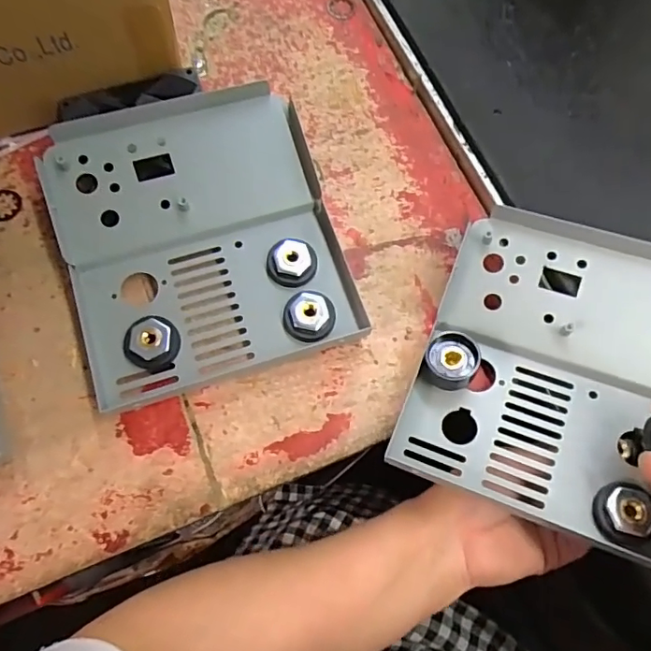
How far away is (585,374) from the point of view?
30.9 cm

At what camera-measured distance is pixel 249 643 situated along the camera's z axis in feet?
0.849

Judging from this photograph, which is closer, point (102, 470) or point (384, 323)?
point (102, 470)

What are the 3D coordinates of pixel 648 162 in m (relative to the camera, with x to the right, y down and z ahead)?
(0.222, -0.112, 0.367)

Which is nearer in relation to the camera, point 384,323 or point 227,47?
point 384,323

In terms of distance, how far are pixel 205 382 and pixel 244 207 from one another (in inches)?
4.35

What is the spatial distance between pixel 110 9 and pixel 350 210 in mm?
182

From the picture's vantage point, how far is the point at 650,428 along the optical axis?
26.0 centimetres

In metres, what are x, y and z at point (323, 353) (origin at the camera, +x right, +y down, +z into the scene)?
(-0.001, 0.017, 0.322)

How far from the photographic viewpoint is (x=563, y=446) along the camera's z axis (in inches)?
11.57

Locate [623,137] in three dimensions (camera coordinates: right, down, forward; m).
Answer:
(0.209, -0.132, 0.376)

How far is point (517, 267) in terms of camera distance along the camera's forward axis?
1.081ft

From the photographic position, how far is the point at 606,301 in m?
0.315

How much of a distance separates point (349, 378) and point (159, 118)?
197mm

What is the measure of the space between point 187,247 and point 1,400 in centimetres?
13.2

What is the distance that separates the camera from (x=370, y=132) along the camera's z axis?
0.384 metres

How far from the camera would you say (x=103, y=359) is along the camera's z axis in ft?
0.971

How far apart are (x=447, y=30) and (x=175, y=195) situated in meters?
0.247

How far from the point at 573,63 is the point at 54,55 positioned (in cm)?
36.3

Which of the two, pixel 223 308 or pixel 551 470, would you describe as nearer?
pixel 551 470

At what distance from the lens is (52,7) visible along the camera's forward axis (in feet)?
0.985

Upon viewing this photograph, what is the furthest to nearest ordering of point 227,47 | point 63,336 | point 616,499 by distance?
point 227,47 → point 63,336 → point 616,499

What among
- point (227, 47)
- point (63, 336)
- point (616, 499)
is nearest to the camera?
point (616, 499)
